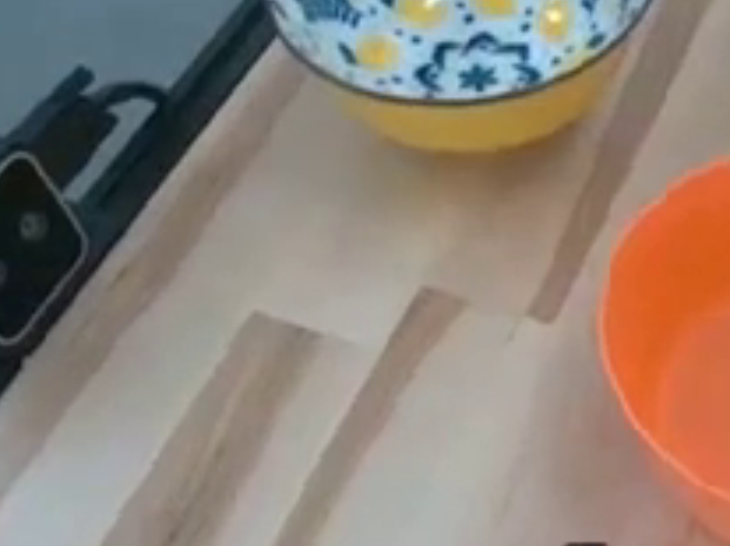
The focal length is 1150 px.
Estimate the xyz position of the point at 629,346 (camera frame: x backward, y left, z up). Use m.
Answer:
(-0.291, -0.069, -0.019)

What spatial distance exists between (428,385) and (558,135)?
106 mm

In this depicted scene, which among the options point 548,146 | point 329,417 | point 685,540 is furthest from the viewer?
point 548,146

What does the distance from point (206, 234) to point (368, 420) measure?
0.299ft

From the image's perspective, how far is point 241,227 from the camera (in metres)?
0.380

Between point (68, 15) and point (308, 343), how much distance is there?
1648mm

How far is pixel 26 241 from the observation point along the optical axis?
348 mm

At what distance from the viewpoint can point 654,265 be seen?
300 mm

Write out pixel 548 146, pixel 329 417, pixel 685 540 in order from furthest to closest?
pixel 548 146 > pixel 329 417 > pixel 685 540

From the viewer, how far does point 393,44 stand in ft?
1.320

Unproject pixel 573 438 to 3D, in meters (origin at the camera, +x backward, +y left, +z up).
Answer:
(-0.309, -0.058, -0.046)

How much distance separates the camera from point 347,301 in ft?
1.162

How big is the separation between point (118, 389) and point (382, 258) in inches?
3.38

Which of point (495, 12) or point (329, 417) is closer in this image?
point (329, 417)

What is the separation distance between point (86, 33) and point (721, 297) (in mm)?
1659

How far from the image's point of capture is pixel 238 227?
381mm

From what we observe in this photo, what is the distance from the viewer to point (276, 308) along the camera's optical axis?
0.357m

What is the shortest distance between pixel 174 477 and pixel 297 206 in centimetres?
10.1

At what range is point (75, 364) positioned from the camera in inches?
14.05

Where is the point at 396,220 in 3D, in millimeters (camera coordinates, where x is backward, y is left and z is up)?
(-372, -12, 16)

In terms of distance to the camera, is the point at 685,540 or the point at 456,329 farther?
the point at 456,329

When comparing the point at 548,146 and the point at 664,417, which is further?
the point at 548,146

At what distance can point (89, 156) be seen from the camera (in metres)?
0.376
